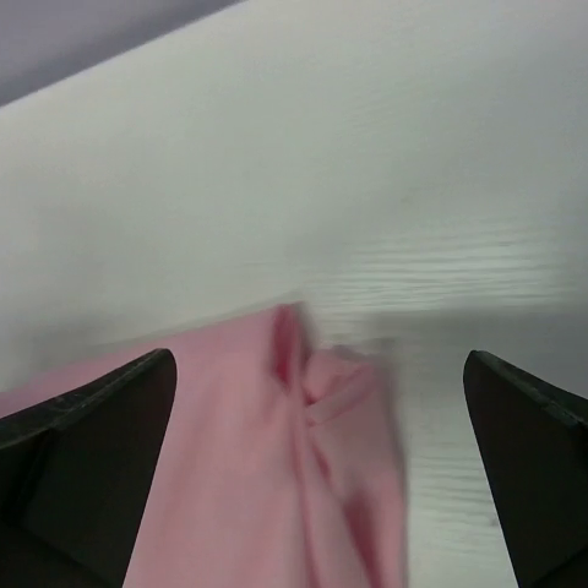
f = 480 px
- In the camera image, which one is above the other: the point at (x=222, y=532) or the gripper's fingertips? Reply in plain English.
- The gripper's fingertips appear above the point at (x=222, y=532) in the camera image.
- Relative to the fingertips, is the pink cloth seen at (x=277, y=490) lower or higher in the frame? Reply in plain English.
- In the frame, the pink cloth seen at (x=277, y=490) appears lower than the fingertips.
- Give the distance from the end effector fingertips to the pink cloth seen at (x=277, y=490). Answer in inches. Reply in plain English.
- The distance separating the pink cloth seen at (x=277, y=490) from the fingertips is 4.7 inches.
